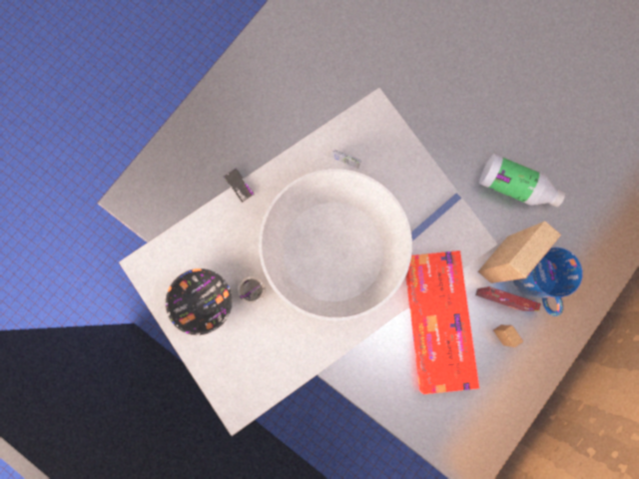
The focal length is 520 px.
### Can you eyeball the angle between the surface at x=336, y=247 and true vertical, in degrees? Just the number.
90

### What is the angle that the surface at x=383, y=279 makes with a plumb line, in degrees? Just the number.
16

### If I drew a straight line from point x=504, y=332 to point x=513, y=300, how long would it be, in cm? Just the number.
5.8

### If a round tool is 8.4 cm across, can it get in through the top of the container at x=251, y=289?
no

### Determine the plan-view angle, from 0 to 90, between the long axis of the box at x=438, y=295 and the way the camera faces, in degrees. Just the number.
7

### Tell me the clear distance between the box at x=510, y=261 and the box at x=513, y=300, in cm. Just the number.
1.7

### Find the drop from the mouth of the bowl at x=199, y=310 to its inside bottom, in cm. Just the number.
4.7

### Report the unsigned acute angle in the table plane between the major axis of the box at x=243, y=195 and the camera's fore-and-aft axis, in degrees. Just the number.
36

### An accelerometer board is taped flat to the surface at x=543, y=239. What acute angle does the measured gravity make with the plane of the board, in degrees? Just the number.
90

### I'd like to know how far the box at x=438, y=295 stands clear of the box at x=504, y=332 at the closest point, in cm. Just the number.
5.1

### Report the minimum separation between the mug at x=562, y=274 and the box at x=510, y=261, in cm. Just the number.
0.9

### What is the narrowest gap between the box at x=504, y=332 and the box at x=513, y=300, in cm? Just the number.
3.6

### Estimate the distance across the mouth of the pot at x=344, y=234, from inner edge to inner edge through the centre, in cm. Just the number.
24.5

